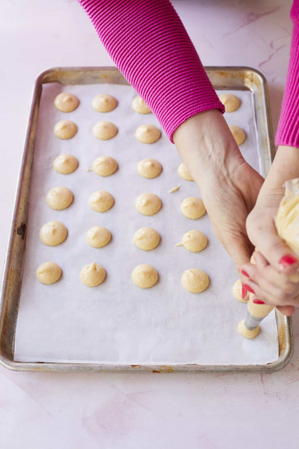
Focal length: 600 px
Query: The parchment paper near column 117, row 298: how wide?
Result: 0.330 m
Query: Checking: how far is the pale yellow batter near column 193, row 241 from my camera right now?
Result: 0.739 m
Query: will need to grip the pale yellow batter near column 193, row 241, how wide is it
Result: 0.038 m
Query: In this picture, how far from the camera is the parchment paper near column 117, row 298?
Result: 0.721 m
